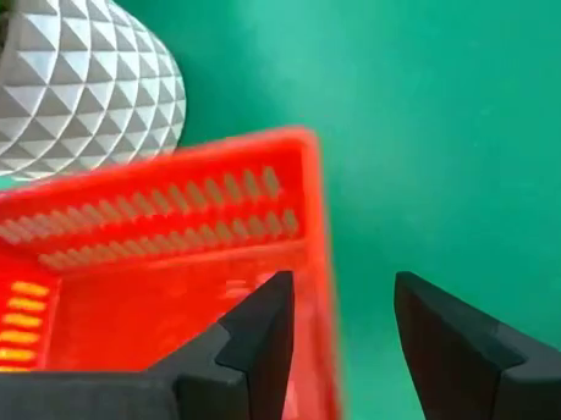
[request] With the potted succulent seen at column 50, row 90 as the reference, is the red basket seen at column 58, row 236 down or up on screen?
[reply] down
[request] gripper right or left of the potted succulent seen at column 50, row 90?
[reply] right
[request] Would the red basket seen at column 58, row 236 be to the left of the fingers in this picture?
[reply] yes
